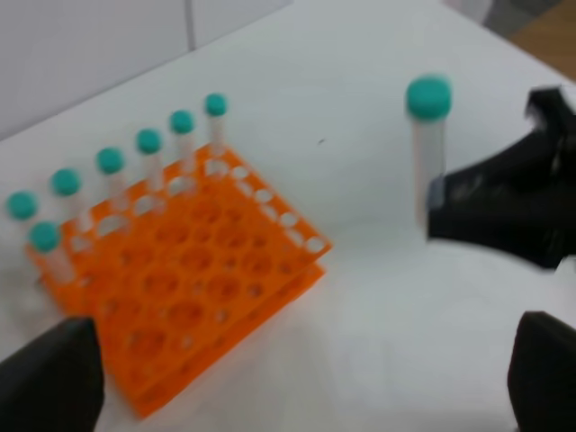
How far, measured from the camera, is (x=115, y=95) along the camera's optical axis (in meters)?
0.672

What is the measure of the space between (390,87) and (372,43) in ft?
0.292

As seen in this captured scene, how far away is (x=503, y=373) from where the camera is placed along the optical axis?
18.14 inches

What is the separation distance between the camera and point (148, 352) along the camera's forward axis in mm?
419

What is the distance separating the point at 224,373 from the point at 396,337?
151mm

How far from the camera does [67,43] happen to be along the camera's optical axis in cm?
59.2

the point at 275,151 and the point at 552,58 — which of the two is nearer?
the point at 275,151

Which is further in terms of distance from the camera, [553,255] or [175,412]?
[175,412]

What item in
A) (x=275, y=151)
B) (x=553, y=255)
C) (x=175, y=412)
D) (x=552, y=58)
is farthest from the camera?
(x=552, y=58)

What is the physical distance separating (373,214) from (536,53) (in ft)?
3.690

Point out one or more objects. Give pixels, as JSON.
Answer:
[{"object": "rack", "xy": [180, 288]}]

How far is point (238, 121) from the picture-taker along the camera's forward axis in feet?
2.107

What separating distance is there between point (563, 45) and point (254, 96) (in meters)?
1.143

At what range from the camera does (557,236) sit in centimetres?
27.4

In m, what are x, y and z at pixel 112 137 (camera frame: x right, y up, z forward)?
(-0.201, 0.086, 0.630)

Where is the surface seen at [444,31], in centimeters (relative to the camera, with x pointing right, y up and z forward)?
(21.0, 24.3, 74.1)

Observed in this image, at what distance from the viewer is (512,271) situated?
519mm

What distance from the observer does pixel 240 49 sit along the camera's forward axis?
0.724 meters
